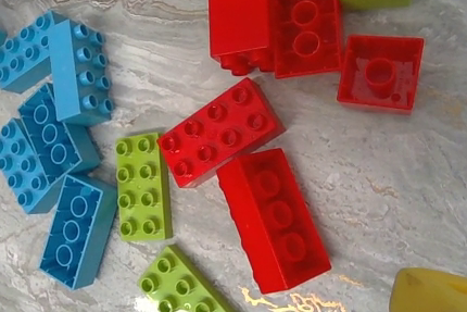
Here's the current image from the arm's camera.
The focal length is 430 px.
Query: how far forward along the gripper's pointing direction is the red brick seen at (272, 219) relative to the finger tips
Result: 9.3 centimetres in the pointing direction.
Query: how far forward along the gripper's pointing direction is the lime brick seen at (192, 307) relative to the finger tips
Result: 10.0 centimetres in the pointing direction.
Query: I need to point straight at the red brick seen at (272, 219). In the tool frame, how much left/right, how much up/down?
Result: To line the gripper up with the red brick seen at (272, 219) in its own frame, it should move 4.1 centimetres to the right and 5.0 centimetres down.
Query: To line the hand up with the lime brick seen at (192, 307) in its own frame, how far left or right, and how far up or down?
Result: Move 0.4 centimetres to the right and 11.4 centimetres down.
